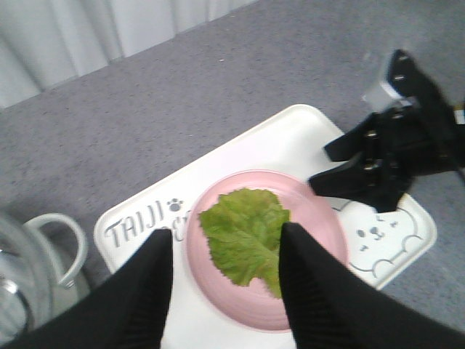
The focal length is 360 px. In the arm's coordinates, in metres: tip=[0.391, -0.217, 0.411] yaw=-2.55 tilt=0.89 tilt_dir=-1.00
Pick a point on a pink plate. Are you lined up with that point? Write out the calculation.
Pink plate: at (249, 305)
Spot straight below the gripper: (209, 329)
Error right in the picture ≈ 0.046 m
Error up in the picture ≈ 0.024 m
Picture right, in the arm's axes = (cos(yaw), sin(yaw)) = (cos(-2.55), sin(-2.55)) = (-0.830, -0.558)
Picture up, in the arm's axes = (-sin(yaw), cos(yaw)) = (0.558, -0.830)
Move = error right · picture right + error up · picture up = 0.046 · (-0.830, -0.558) + 0.024 · (0.558, -0.830) = (-0.025, -0.046) m
New position = tip + move = (0.391, -0.217) + (-0.025, -0.046) = (0.366, -0.263) m
Length of the move = √((-0.025)² + (-0.046)²) = 0.052 m
Lined up (within 0.02 m)? 0.052 ≥ 0.02, so no
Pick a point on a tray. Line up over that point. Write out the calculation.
Tray: at (385, 241)
Spot straight below the gripper: (209, 329)
Error right in the picture ≈ 0.224 m
Error up in the picture ≈ 0.101 m
Picture right, in the arm's axes = (cos(yaw), sin(yaw)) = (cos(-2.55), sin(-2.55)) = (-0.830, -0.558)
Picture up, in the arm's axes = (-sin(yaw), cos(yaw)) = (0.558, -0.830)
Move = error right · picture right + error up · picture up = 0.224 · (-0.830, -0.558) + 0.101 · (0.558, -0.830) = (-0.130, -0.209) m
New position = tip + move = (0.391, -0.217) + (-0.130, -0.209) = (0.261, -0.426) m
Length of the move = √((-0.130)² + (-0.209)²) = 0.246 m
Already lined up (within 0.02 m)? 0.246 ≥ 0.02, so no
